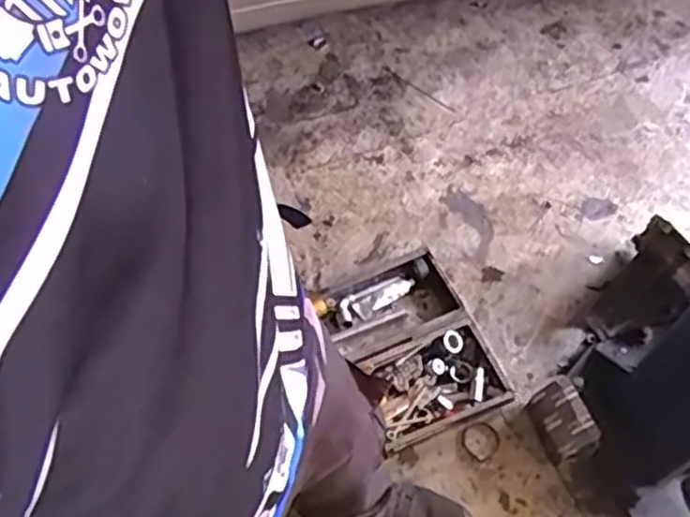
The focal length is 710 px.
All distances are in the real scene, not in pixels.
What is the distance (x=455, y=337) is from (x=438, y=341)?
3.5 centimetres

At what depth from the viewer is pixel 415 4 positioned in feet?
6.183

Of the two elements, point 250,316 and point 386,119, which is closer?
point 250,316

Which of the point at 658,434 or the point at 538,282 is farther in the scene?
the point at 538,282

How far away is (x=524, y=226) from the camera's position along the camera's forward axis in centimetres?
159.6

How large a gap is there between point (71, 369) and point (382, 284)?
1.240 m

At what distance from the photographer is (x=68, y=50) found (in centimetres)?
21.2

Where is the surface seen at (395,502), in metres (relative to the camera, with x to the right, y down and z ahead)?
(0.084, 0.411, 1.198)

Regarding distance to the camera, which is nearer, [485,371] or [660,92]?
[485,371]

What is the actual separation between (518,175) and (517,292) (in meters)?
0.299

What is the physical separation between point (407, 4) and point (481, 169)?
0.541m

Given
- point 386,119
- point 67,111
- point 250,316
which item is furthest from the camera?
point 386,119

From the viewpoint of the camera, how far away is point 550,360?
4.696 ft

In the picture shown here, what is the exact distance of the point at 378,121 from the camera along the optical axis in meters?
1.738

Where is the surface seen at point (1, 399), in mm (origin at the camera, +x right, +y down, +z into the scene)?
(-115, 47, 237)

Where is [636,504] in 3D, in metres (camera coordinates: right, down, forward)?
(0.525, 0.444, 1.283)

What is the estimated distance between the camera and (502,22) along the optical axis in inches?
74.50

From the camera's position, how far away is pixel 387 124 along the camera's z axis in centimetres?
173.1

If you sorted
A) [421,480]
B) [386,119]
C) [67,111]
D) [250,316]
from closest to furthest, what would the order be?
[67,111]
[250,316]
[421,480]
[386,119]

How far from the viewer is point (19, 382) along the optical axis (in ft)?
0.791

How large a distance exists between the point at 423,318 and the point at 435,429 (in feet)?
0.733

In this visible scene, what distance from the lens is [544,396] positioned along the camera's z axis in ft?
4.349

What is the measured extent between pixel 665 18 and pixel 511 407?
119.0cm
